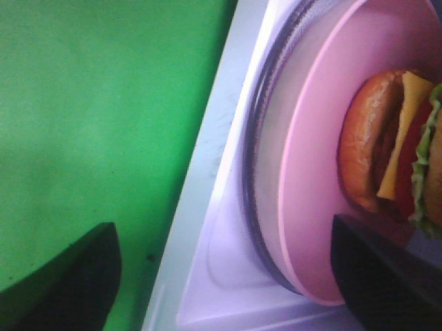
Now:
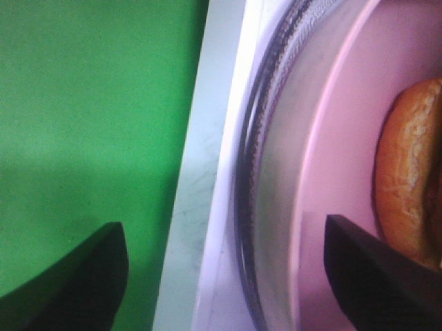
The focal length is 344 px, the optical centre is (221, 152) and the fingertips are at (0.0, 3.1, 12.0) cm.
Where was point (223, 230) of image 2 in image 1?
[235, 150]
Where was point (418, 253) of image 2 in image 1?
[364, 192]
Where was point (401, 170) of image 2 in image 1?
[359, 130]
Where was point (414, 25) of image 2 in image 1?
[384, 30]
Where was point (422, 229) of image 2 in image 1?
[369, 174]
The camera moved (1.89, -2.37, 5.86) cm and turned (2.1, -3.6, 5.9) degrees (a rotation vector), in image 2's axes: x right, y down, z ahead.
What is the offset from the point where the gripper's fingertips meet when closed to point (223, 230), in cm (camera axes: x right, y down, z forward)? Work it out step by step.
In image 1: (235, 150)
Lens distortion: small
Corrected for the turn = (235, 150) rotated by (-2.1, 3.6, -5.9) degrees = (257, 160)
Parallax in y = 160 − 230 = -70 px
Pixels from centre = 160 − 152 = 8 px
Depth = (focal length × move down − pixels from centre × move ahead) / parallax = (344 × (-2.37) − 8 × 5.86) / (-70) = (-815.28 − 46.88) / (-70) = -862.16 / (-70) = 12.3 cm
Right of the camera = (x − centre x) × depth / focal length = (223 − 221) × 12.3 / 344 = 0.1 cm
Down from the camera = (y − centre y) × depth / focal length = (230 − 152) × 12.3 / 344 = 2.8 cm
From the fingertips = (right, down, depth) − fingertips = (0.1, 2.8, 12.3) − (0.0, 3.1, 12.0) = (0.1, -0.3, 0.3) cm
Would the fingertips close on that exact spot? yes
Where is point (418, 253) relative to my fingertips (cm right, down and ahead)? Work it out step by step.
In image 1: (364, 192)
Lens distortion: small
Corrected for the turn = (364, 192) rotated by (-2.1, 3.6, -5.9) degrees = (395, 190)
Parallax in y = 190 − 253 = -63 px
Pixels from centre = 190 − 152 = 38 px
Depth = (focal length × move down − pixels from centre × move ahead) / parallax = (344 × (-2.37) − 38 × 5.86) / (-63) = (-815.28 − 222.68) / (-63) = -1037.96 / (-63) = 16.5 cm
Right of the camera ≈ 9.3 cm
Down from the camera ≈ 4.8 cm
From the fingertips = (right, down, depth) − fingertips = (9.3, 4.8, 16.5) − (0.0, 3.1, 12.0) = (9.3, 1.7, 4.5) cm
Would the fingertips close on that exact spot? no
